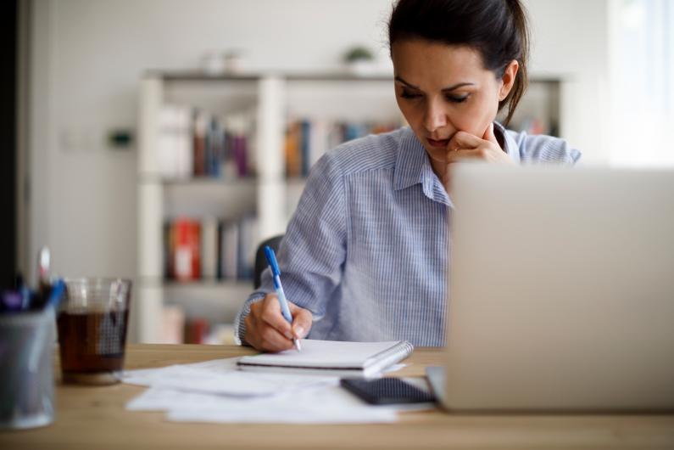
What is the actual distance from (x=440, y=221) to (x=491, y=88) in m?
0.28

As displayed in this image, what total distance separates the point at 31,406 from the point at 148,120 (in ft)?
11.4

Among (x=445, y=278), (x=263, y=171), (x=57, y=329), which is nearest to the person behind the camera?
(x=57, y=329)

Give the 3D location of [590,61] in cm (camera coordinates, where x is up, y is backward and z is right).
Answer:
(94, -436, 146)

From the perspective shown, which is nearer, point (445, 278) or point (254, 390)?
point (254, 390)

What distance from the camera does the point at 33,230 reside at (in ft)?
14.1

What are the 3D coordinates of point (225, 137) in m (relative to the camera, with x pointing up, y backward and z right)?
(0.47, -4.09, -0.60)

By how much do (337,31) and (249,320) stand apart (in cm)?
338

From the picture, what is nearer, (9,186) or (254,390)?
(254,390)

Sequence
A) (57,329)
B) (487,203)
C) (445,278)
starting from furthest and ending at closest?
1. (445,278)
2. (57,329)
3. (487,203)

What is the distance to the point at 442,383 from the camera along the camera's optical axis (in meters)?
0.89

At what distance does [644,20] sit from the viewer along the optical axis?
12.3ft

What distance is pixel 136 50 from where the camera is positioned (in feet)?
14.3

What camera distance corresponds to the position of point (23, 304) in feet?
2.51

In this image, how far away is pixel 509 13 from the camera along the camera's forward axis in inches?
59.6

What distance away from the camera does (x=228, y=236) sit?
4074 mm

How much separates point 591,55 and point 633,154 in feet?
2.35

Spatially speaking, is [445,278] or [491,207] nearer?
[491,207]

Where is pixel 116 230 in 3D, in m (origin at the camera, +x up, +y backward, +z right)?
(-0.03, -4.34, -1.27)

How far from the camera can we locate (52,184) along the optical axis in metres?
4.36

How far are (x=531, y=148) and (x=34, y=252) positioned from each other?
11.1 ft

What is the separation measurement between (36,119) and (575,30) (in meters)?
3.14

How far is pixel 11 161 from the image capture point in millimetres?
4277
